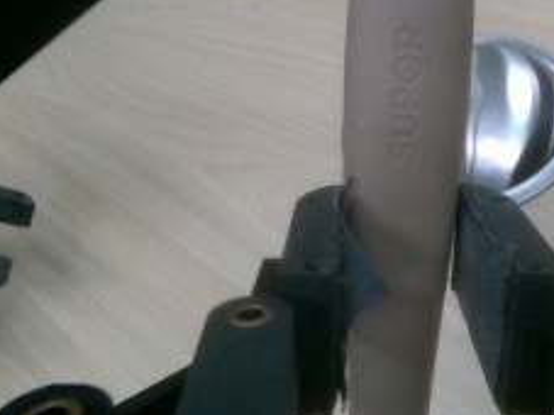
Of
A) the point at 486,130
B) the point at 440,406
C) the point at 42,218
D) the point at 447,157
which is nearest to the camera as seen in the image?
the point at 447,157

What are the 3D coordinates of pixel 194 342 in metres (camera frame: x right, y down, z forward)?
(-0.044, 0.075, 0.305)

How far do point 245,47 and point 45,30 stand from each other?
858mm

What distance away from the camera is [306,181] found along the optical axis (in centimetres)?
33.3

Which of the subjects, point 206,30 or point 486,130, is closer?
point 486,130

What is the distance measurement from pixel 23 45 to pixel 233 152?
3.033 ft

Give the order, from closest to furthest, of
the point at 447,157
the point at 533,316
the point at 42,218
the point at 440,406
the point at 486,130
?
the point at 533,316 → the point at 447,157 → the point at 440,406 → the point at 486,130 → the point at 42,218

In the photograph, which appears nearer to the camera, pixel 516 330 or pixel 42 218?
pixel 516 330

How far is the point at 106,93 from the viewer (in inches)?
18.51

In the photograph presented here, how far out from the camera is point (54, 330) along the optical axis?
0.35 meters

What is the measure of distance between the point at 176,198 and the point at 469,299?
11.62 inches

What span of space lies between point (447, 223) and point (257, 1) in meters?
0.41

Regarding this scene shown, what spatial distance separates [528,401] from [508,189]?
8.99 inches

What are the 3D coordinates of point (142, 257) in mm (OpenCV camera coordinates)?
(-83, 32, 353)

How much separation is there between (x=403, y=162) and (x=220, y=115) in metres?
0.32

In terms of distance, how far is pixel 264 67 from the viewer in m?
0.41

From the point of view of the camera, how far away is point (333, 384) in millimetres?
79

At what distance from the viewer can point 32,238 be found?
406 mm

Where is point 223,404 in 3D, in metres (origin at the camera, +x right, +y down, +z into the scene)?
(-0.005, 0.020, 0.057)

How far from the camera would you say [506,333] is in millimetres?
74

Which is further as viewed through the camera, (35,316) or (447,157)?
(35,316)

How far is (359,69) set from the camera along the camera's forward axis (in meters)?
0.09

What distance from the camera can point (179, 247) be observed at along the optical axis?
0.35 metres
